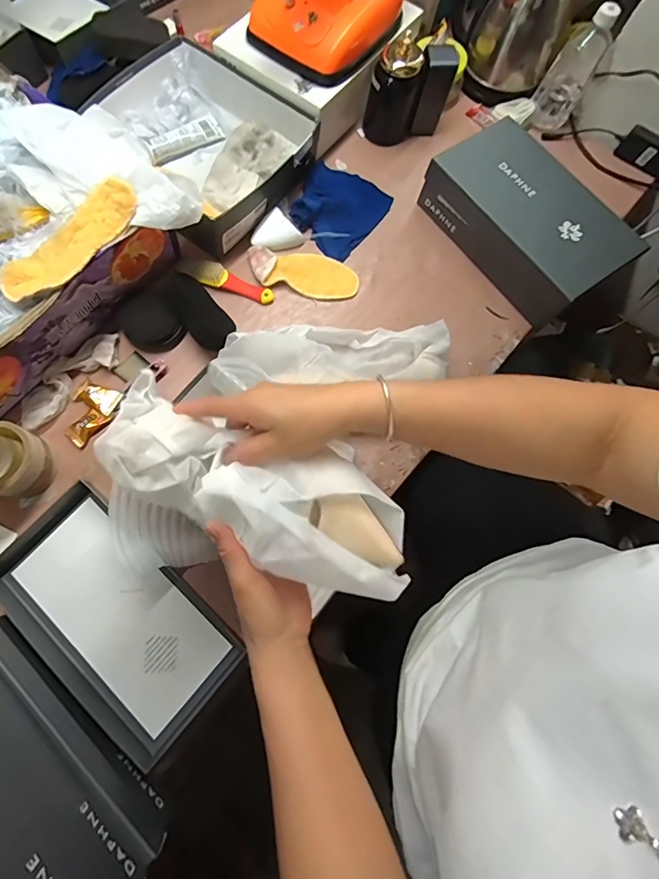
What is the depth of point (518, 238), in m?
0.660
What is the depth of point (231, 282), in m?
0.707
